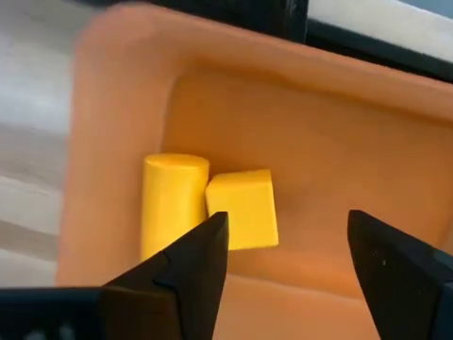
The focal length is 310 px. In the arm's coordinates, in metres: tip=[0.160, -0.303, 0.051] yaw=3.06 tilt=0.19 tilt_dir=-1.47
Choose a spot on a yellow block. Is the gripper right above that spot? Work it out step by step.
Yellow block: at (241, 190)
Spot straight below the gripper: (285, 185)
Gap right in the picture ≈ -0.022 m
Gap up in the picture ≈ 0.005 m
Picture right, in the arm's axes = (cos(yaw), sin(yaw)) = (cos(3.06), sin(3.06)) = (-0.997, 0.082)
Picture up, in the arm's axes = (-sin(yaw), cos(yaw)) = (-0.082, -0.997)
Move = gap right · picture right + gap up · picture up = -0.022 · (-0.997, 0.082) + 0.005 · (-0.082, -0.997) = (0.022, -0.007) m
New position = tip + move = (0.160, -0.303) + (0.022, -0.007) = (0.182, -0.310) m
Length of the move = √(0.022² + (-0.007)²) = 0.023 m
Lined up (within 0.02 m)? 0.023 ≥ 0.02, so no
